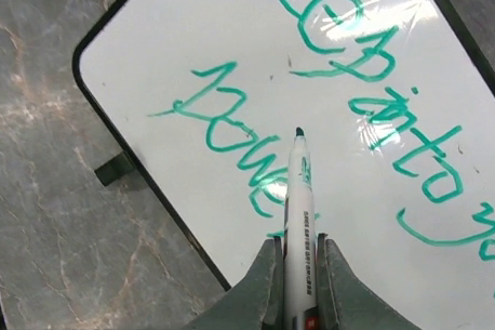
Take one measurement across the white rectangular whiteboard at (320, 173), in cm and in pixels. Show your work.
Real size ≈ 20.2 cm
Edges: (201, 249), (488, 69)
Size in pixels = √((488 − 201)² + (249 − 69)²) = 339 px
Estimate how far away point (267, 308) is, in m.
0.090
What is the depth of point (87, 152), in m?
0.321
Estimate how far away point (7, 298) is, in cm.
30.3
